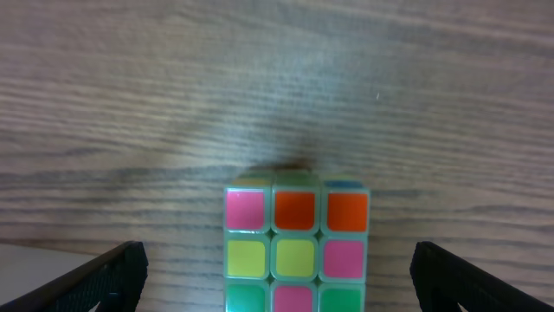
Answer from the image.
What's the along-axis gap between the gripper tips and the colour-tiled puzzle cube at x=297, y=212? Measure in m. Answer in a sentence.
Ignoring sideways offset, the colour-tiled puzzle cube at x=297, y=212 is ahead of the fingertips along the gripper's pointing direction by 0.016 m.

